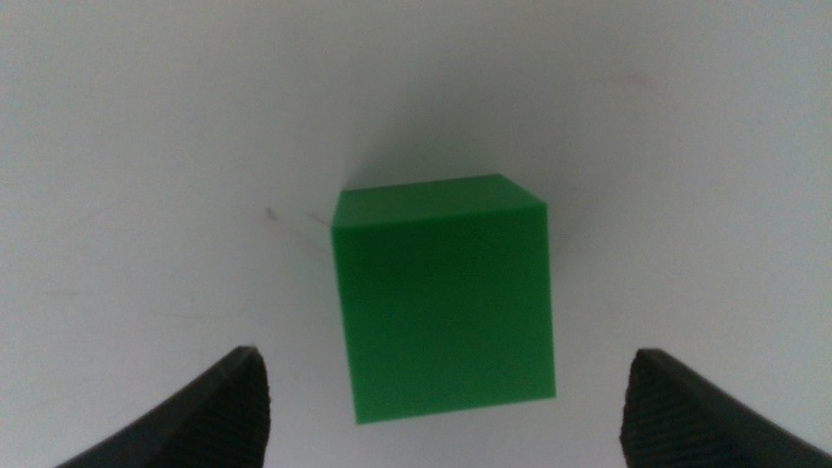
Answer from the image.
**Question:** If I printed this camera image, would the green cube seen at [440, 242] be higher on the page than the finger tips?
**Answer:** Yes.

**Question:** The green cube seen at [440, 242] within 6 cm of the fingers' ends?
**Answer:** Yes.

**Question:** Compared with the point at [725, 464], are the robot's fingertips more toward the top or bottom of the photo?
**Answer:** Top.

